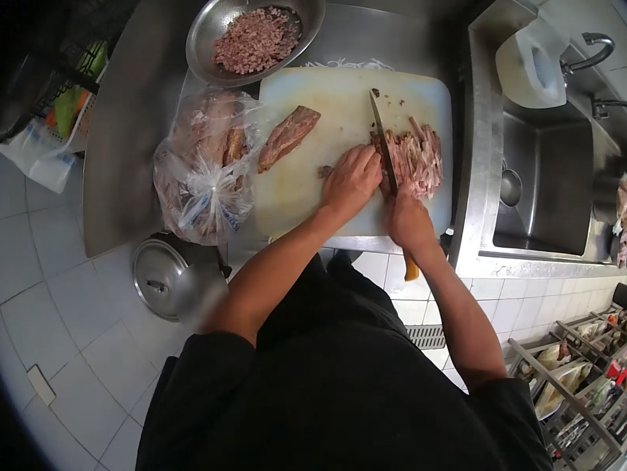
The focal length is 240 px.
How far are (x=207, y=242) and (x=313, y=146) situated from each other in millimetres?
260

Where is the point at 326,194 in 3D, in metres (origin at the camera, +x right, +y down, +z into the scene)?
(0.021, -0.073, 0.420)

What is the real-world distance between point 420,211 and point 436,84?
0.960 ft

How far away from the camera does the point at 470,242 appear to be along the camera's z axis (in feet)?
1.265

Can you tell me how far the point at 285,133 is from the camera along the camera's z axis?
38.8 cm

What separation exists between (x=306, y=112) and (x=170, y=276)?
84.2 cm

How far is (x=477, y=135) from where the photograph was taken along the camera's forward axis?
1.114ft

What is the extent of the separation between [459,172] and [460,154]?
1.50 inches

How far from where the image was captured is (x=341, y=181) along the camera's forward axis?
385mm

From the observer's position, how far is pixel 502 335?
1296mm

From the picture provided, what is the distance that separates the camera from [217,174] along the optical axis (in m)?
0.372

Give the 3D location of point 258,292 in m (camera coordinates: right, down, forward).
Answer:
(-0.071, 0.071, 0.296)

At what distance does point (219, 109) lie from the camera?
369 mm

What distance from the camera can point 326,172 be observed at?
0.433 metres

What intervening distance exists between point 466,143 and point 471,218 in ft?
0.485

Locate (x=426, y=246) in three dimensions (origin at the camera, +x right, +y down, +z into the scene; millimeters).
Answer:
(165, 16, 327)

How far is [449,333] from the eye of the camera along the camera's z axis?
300mm
